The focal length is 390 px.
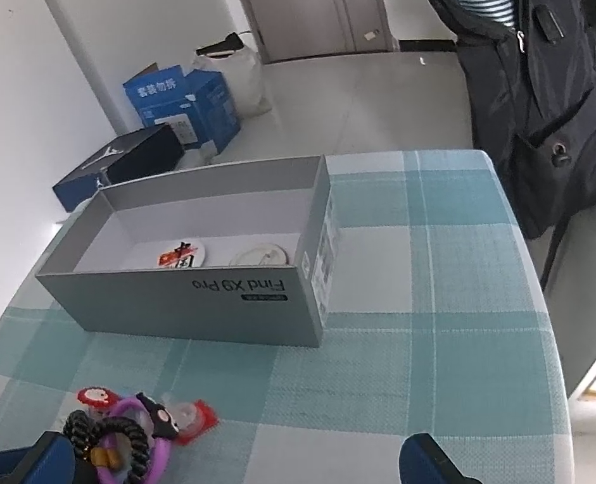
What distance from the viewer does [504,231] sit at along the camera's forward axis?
0.792 ft

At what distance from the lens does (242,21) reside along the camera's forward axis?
2212mm

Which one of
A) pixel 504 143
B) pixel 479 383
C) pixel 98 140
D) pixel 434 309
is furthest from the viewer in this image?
pixel 98 140

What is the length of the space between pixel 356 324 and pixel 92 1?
1568mm

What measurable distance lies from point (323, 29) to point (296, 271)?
2.444 metres

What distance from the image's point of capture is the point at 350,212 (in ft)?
0.952

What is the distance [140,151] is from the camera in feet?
3.441

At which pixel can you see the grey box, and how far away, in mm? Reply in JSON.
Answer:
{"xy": [202, 293], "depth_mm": 193}

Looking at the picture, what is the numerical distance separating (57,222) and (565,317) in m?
1.294

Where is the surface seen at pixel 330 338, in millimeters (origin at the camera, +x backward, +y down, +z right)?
(-212, 53, 18)

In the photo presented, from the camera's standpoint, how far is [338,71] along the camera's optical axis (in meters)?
1.972

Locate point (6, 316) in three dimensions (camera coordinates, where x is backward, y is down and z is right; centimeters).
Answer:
(-29.4, 6.0, -27.9)

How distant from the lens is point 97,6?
3.847ft

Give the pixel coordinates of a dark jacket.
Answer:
(532, 73)

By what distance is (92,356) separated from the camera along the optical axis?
23.7 centimetres

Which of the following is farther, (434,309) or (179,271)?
(434,309)

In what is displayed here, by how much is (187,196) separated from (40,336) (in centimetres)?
16.9

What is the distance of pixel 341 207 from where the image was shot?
29.7cm

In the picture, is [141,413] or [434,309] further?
[434,309]
